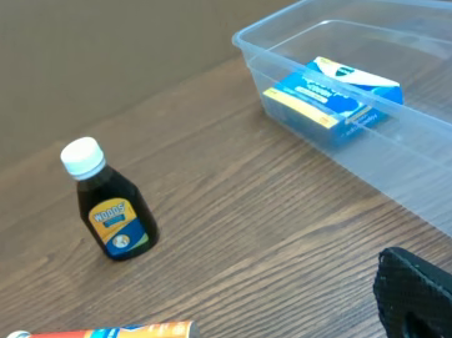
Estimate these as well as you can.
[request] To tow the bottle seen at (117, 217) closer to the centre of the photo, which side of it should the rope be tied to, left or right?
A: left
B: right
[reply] B
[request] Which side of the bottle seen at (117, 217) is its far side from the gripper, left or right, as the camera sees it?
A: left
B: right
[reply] A
